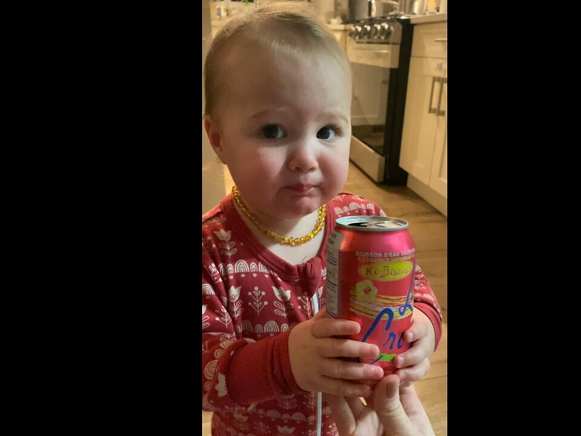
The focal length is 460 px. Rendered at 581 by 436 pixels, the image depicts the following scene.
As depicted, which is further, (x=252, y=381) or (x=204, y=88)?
(x=204, y=88)

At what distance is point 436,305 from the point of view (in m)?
0.61

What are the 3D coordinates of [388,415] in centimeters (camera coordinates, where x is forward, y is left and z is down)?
(48, -10, 21)

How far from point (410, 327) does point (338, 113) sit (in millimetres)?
252

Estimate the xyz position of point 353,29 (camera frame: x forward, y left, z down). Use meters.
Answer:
(1.69, -0.23, -0.70)

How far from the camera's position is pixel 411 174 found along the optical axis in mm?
2047

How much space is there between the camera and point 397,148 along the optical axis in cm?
207

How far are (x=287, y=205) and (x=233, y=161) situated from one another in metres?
0.08

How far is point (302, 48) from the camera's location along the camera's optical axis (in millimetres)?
518

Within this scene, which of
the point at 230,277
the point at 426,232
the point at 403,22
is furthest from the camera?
the point at 403,22

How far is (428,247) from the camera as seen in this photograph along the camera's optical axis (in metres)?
1.26

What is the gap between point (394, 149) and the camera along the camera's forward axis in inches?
80.1

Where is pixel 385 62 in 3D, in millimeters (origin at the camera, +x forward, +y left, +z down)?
(1909, -400, -656)

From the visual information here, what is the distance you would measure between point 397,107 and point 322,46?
5.08 feet

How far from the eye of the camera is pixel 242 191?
1.85 feet

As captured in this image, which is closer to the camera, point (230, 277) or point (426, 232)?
point (230, 277)

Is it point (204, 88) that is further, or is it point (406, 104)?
point (406, 104)

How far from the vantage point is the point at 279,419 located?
67cm

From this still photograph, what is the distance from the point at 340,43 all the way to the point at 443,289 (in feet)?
2.91

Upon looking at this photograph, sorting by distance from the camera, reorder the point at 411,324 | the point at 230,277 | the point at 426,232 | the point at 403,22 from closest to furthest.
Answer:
the point at 411,324 < the point at 230,277 < the point at 426,232 < the point at 403,22

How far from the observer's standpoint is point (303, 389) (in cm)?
50

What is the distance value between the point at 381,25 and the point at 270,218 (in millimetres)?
1535

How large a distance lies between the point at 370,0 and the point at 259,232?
167 cm
